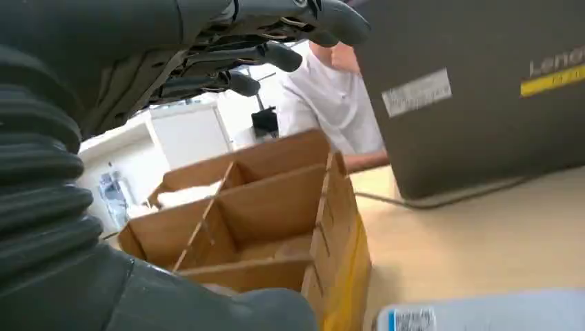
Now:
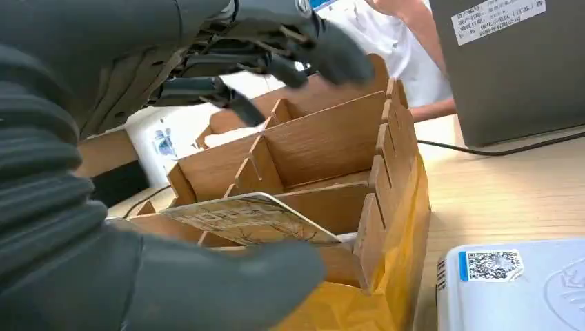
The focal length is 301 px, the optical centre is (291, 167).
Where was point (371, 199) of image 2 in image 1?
[310, 272]
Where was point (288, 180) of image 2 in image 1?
[241, 240]
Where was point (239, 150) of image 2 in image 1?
[192, 214]
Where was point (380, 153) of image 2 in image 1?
[319, 227]
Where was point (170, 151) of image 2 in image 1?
[117, 196]
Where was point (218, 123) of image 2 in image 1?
[172, 181]
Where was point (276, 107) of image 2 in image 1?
[230, 170]
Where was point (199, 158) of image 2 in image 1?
[150, 220]
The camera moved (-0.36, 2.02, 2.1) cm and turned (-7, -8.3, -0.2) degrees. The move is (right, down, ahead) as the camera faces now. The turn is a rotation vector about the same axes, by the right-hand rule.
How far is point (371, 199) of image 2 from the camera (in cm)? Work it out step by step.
In image 1: (310, 272)
Lens distortion: small
With the camera's turn undone = (310, 272) rotated by (7, 8.3, 0.2) degrees = (353, 234)
Shift in y = 234 - 199 = 35 px
Pixels from centre = 234 - 167 = 67 px
Depth = (focal length * move down - pixels from centre * move ahead) / shift = (301 * 2.02 - 67 * 2.1) / 35 = (608.02 - 140.7) / 35 = 467.32 / 35 = 13.4 cm
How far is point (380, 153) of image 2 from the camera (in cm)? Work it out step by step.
In image 1: (319, 227)
Lens distortion: small
With the camera's turn undone = (319, 227) rotated by (7, 8.3, 0.2) degrees = (363, 191)
Shift in y = 191 - 153 = 38 px
Pixels from centre = 191 - 167 = 24 px
Depth = (focal length * move down - pixels from centre * move ahead) / shift = (301 * 2.02 - 24 * 2.1) / 38 = (608.02 - 50.4) / 38 = 557.62 / 38 = 14.7 cm
